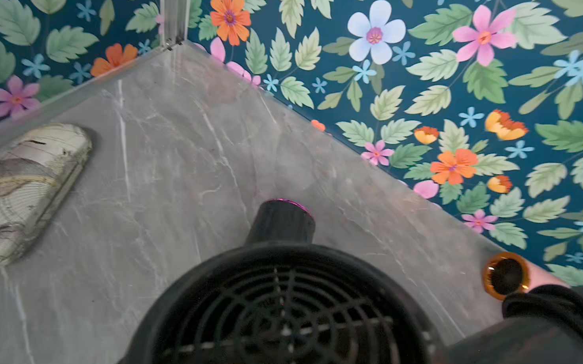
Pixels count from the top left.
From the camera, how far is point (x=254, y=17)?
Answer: 18.3 inches
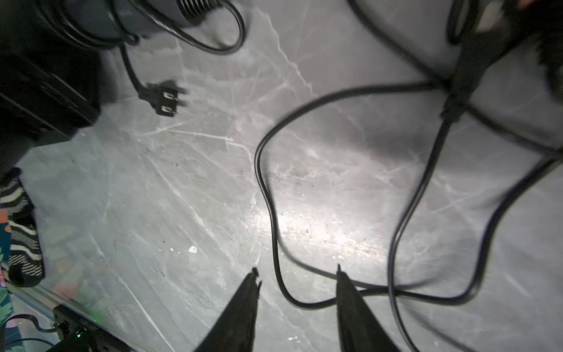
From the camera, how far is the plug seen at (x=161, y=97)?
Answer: 7.8 inches
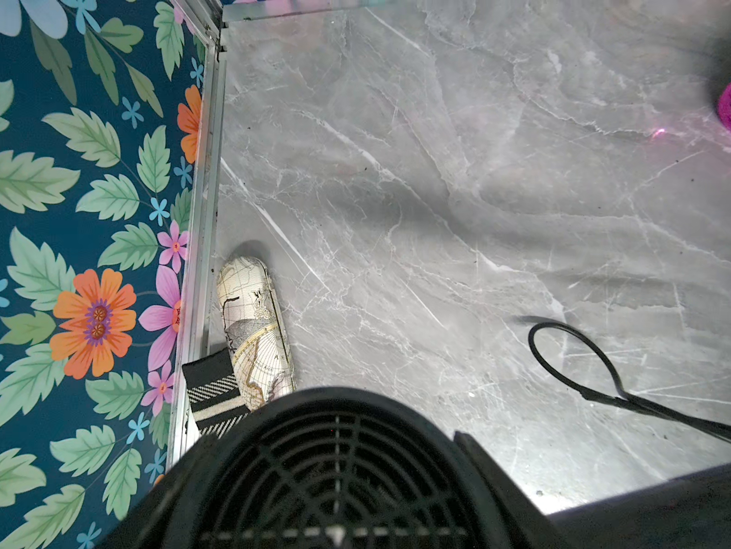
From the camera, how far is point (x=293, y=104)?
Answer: 14.2 inches
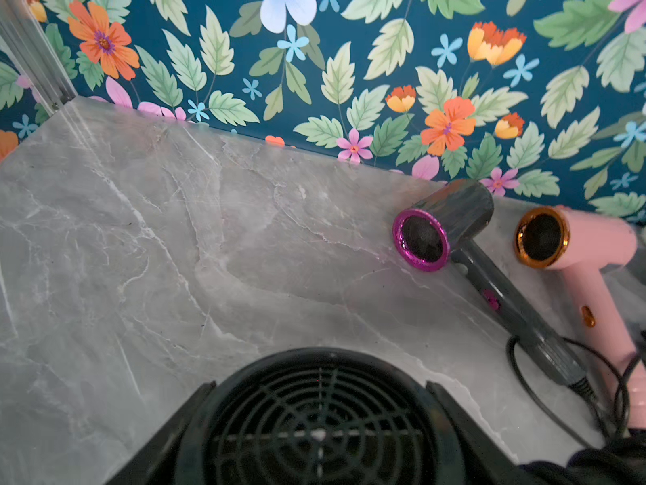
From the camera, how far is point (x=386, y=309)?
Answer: 12.0 inches
